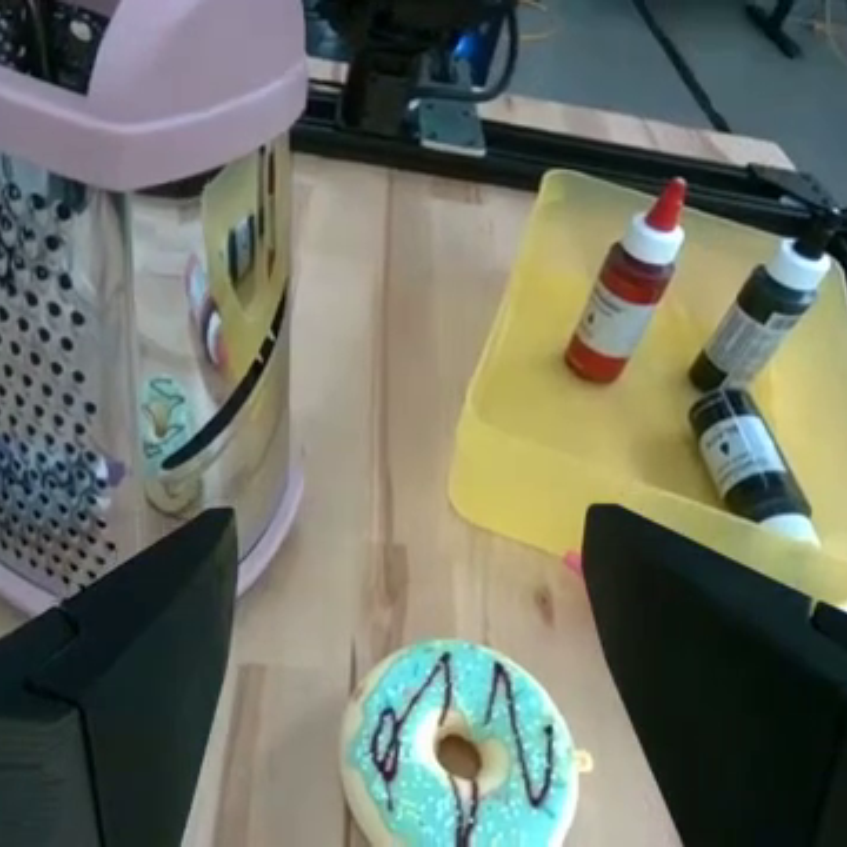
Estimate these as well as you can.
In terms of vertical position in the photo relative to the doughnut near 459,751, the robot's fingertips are further up.
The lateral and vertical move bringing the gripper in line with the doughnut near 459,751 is 3 cm right and 15 cm down.
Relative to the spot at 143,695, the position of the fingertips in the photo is higher.
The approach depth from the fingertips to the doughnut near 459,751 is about 11 cm.
